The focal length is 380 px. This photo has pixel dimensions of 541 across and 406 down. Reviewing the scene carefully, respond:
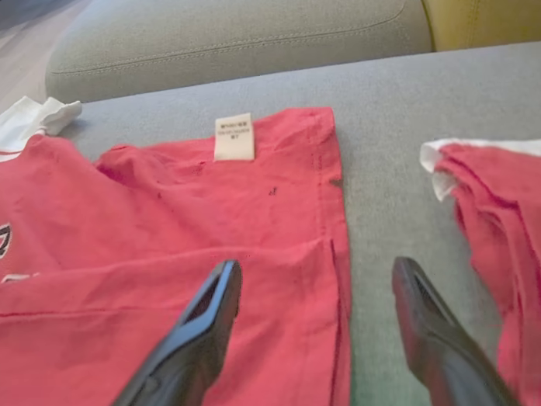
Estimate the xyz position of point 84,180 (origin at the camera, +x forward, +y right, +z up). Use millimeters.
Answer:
(259, -118, 14)

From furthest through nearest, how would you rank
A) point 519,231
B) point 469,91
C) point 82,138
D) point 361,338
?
1. point 82,138
2. point 469,91
3. point 361,338
4. point 519,231

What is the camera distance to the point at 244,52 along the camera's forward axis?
52.2 centimetres

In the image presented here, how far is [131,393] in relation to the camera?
67 millimetres

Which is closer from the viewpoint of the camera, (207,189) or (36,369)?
(36,369)

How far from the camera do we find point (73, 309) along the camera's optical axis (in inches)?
7.60

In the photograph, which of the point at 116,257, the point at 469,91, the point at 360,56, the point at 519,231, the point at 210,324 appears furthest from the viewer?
the point at 360,56

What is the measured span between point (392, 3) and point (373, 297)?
0.454 meters

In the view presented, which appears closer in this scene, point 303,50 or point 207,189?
point 207,189

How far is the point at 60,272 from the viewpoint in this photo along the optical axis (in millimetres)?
202

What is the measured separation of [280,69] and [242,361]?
1.435 feet

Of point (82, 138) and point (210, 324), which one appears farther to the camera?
point (82, 138)

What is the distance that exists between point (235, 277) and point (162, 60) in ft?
1.678

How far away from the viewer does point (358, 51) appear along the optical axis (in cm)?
50.4

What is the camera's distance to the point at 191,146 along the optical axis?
10.86 inches

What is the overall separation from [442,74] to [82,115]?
0.331 meters

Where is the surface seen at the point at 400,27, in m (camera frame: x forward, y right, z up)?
(0.498, 0.168, 0.226)

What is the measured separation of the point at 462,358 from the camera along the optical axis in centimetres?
7.0

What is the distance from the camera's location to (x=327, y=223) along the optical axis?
0.210m

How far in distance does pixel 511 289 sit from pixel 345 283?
73 mm

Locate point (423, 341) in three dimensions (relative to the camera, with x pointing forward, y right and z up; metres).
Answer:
(0.078, 0.033, -0.030)

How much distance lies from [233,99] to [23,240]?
190 millimetres

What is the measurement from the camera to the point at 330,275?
18.1 cm
